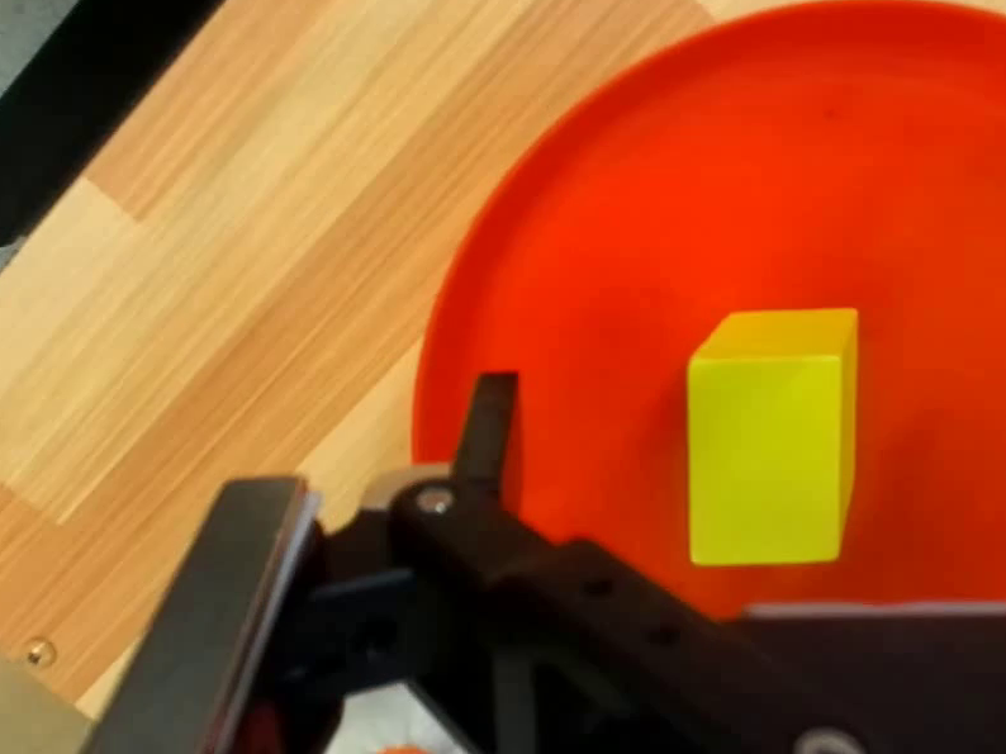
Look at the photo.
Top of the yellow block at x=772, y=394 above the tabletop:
61 millimetres
